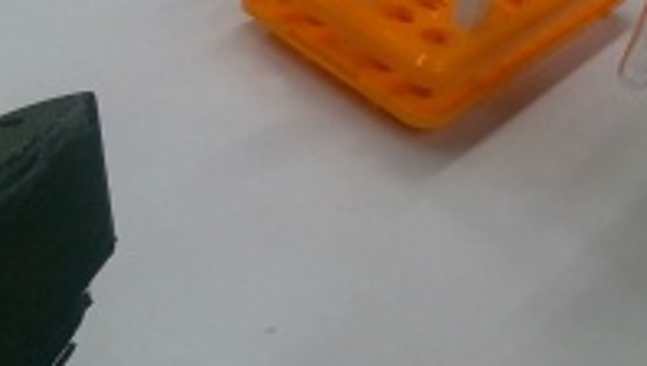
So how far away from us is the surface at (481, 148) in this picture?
12.9 in

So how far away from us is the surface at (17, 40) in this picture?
12.8 in

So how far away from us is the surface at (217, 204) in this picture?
10.9 in

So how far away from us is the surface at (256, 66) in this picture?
13.5 in

